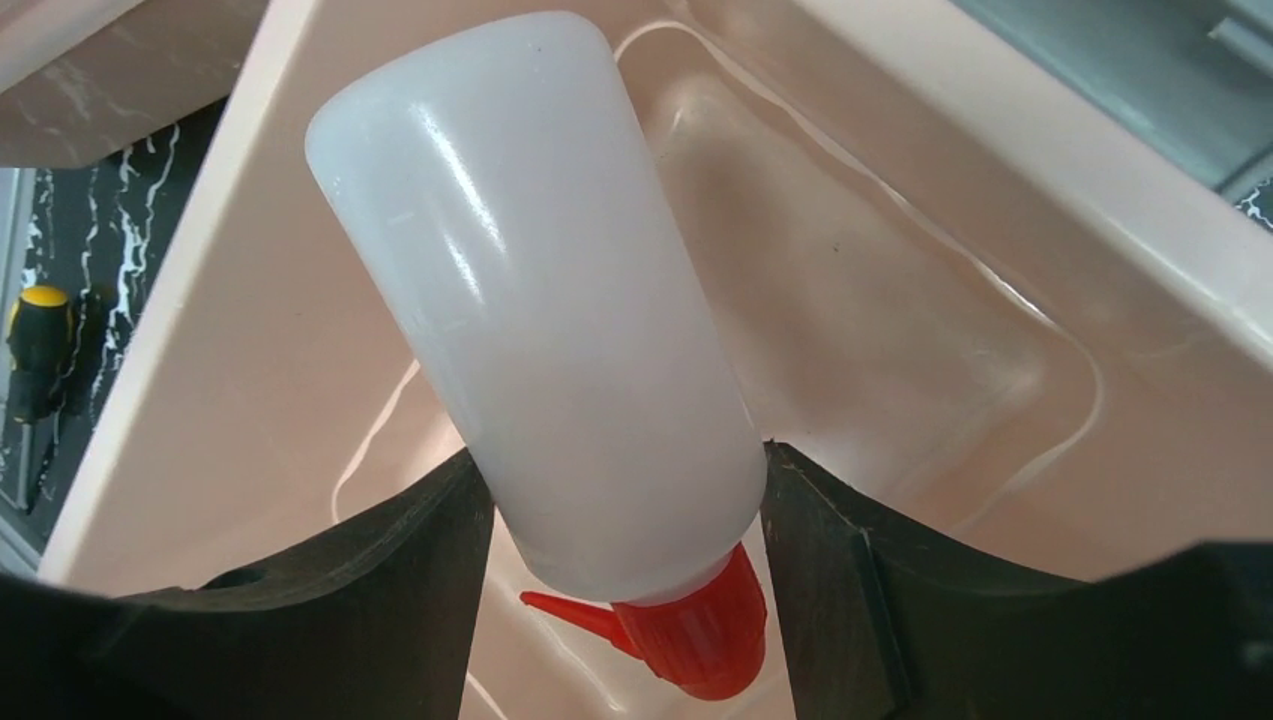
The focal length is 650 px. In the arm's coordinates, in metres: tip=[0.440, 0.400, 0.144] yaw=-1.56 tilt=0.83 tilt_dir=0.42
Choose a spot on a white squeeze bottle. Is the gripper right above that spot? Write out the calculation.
White squeeze bottle: pixel (479, 156)
Spot straight below the gripper: (603, 443)
Gap right in the image: about 0.002 m
Gap up in the image: about 0.056 m
Image right, in the arm's axes = (cos(yaw), sin(yaw)) = (cos(-1.56), sin(-1.56)) = (0.011, -1.000)
Image up, in the arm's axes = (-sin(yaw), cos(yaw)) = (1.000, 0.011)
Move = gap right * image right + gap up * image up = 0.002 * (0.011, -1.000) + 0.056 * (1.000, 0.011) = (0.056, -0.001) m
New position = tip + move = (0.440, 0.400) + (0.056, -0.001) = (0.496, 0.399) m
Distance to move = sqrt(0.056^2 + (-0.001)^2) = 0.056 m
Lined up (within 0.02 m)? 0.056 >= 0.02, so no
